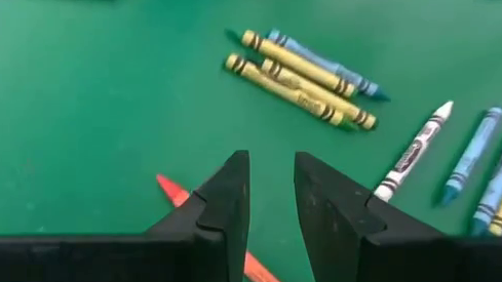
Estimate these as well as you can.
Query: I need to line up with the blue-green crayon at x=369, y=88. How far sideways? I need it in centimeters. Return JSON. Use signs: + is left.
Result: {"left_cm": -7.0}
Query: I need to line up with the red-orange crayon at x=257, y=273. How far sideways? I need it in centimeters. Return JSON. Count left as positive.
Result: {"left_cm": 0.3}
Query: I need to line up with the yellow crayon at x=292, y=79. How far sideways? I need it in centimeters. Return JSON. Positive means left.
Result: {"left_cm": -1.9}
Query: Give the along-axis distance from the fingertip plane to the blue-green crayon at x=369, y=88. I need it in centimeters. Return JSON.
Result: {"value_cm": 10.8}
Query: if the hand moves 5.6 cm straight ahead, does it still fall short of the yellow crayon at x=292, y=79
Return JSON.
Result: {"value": true}
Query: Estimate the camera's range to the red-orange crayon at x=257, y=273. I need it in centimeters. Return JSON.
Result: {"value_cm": 16.2}
